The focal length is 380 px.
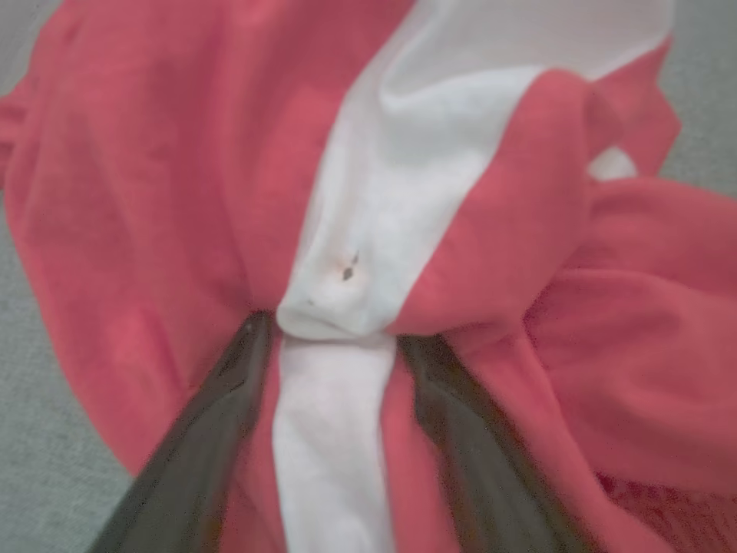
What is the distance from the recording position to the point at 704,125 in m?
0.164

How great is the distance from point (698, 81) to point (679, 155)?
0.050 metres

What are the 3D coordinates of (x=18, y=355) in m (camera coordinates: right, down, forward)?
(-0.134, 0.030, 0.128)

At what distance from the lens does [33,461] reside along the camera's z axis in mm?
116

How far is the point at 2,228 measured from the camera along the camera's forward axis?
0.495 ft

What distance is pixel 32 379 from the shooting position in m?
0.125

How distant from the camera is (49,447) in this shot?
0.117 meters

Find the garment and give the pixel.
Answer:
(150,193)

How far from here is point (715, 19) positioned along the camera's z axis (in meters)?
0.195

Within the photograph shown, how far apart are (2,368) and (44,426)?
32 mm

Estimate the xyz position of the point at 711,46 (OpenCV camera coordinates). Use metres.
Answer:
(0.163, -0.110, 0.186)

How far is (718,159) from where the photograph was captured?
0.158m

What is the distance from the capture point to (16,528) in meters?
0.109
